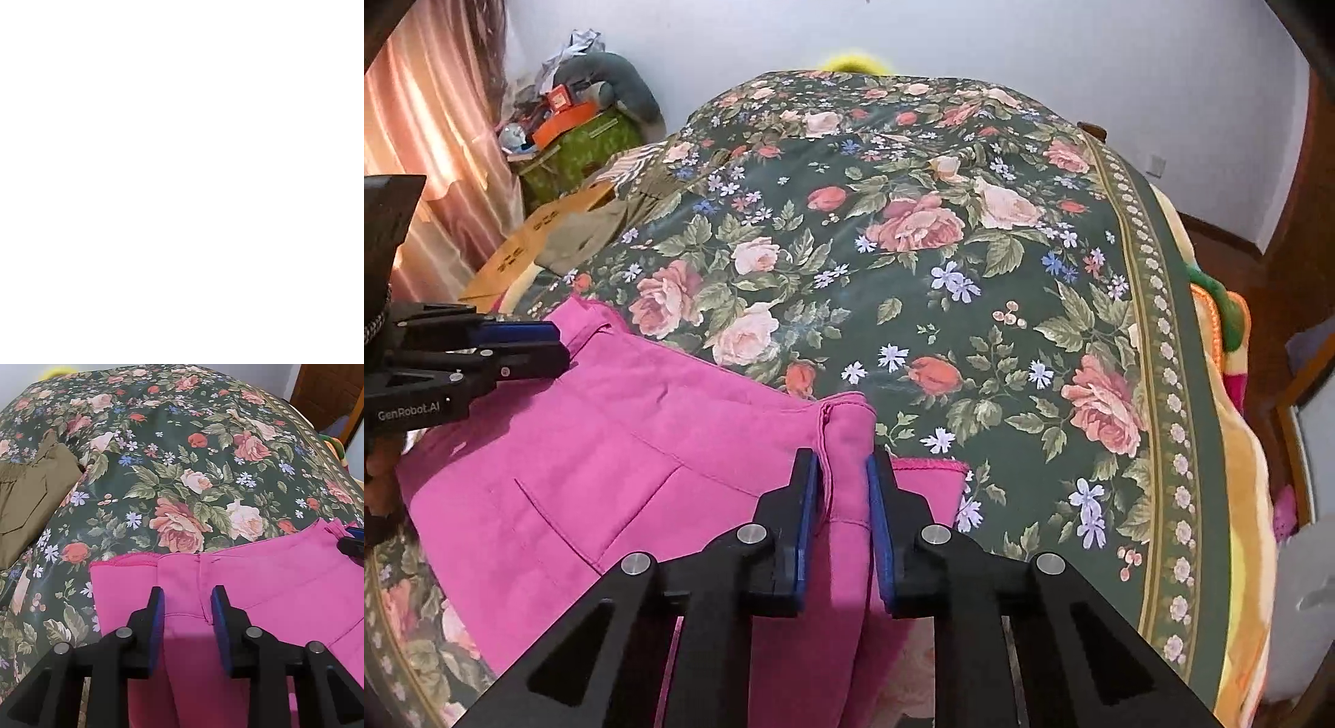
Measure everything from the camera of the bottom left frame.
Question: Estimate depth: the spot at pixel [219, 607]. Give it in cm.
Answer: 9.9

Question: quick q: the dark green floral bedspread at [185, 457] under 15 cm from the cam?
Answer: nope

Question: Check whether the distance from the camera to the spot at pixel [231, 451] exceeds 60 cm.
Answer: nope

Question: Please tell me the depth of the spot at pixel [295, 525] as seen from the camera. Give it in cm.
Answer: 20.1

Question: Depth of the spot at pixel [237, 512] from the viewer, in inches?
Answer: 8.2

